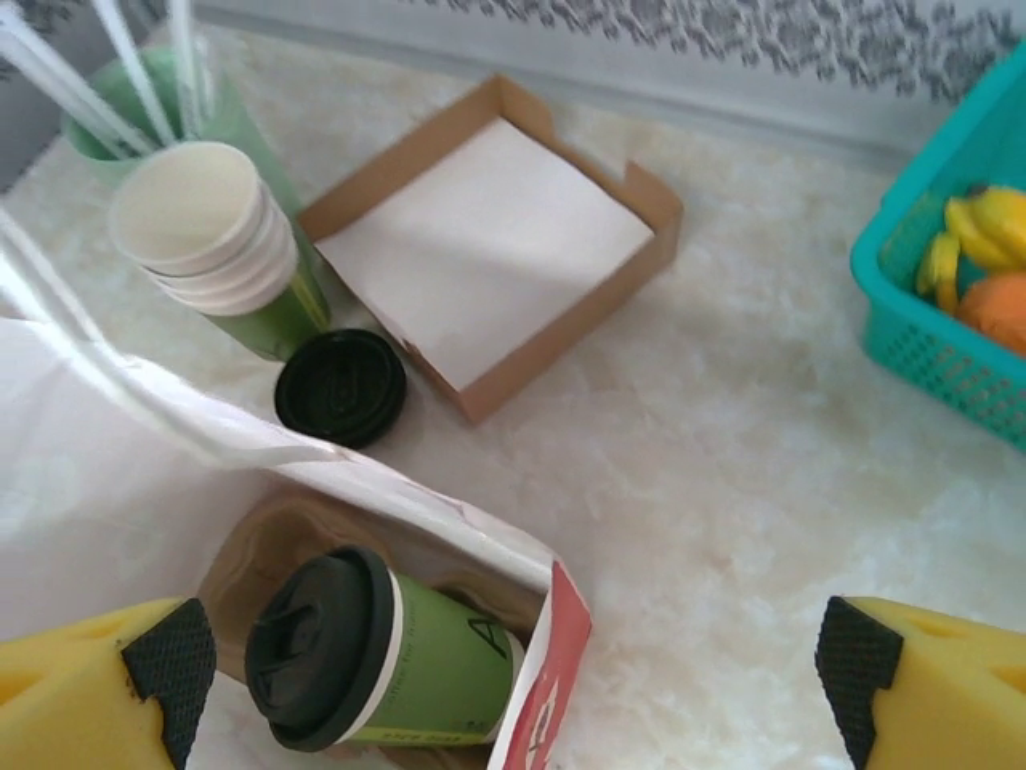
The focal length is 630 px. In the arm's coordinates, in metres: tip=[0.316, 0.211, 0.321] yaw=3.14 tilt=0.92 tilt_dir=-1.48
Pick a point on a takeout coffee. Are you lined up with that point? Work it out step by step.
Takeout coffee: at (391, 650)
Going straight down, the gripper lands at: (581, 683)
Gap right in the image ~ -0.074 m
Gap up in the image ~ 0.011 m
Image right, in the arm's axes = (cos(yaw), sin(yaw)) = (cos(3.14), sin(3.14)) = (-1.000, 0.002)
Image up, in the arm's axes = (-sin(yaw), cos(yaw)) = (-0.002, -1.000)
Move = gap right * image right + gap up * image up = -0.074 * (-1.000, 0.002) + 0.011 * (-0.002, -1.000) = (0.074, -0.011) m
New position = tip + move = (0.316, 0.211) + (0.074, -0.011) = (0.390, 0.200) m
Distance to move = sqrt(0.074**2 + (-0.011)**2) = 0.075 m
Lined up (within 0.02 m)? 0.075 >= 0.02, so no
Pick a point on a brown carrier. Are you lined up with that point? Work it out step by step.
Brown carrier: at (257, 555)
Going straight down, the gripper lands at: (581, 683)
Gap right in the image ~ -0.191 m
Gap up in the image ~ 0.072 m
Image right, in the arm's axes = (cos(yaw), sin(yaw)) = (cos(3.14), sin(3.14)) = (-1.000, 0.002)
Image up, in the arm's axes = (-sin(yaw), cos(yaw)) = (-0.002, -1.000)
Move = gap right * image right + gap up * image up = -0.191 * (-1.000, 0.002) + 0.072 * (-0.002, -1.000) = (0.191, -0.072) m
New position = tip + move = (0.316, 0.211) + (0.191, -0.072) = (0.507, 0.139) m
Distance to move = sqrt(0.191**2 + (-0.072)**2) = 0.204 m
Lined up (within 0.02 m)? 0.204 >= 0.02, so no
